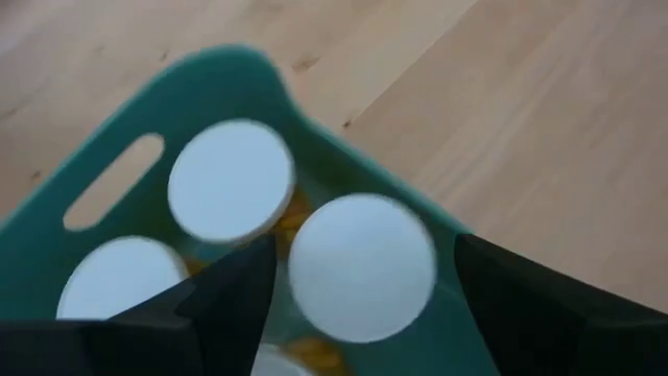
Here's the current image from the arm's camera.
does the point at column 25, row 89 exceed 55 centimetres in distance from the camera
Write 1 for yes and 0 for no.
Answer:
0
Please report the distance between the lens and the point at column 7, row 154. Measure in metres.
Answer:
Approximately 0.209 metres
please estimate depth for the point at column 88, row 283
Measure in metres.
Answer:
Approximately 0.104 metres
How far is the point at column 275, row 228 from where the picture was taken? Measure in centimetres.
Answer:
Approximately 11.6 centimetres
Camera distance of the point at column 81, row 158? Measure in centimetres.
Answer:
Approximately 11.4 centimetres
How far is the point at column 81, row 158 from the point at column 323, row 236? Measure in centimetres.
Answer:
Approximately 8.7 centimetres
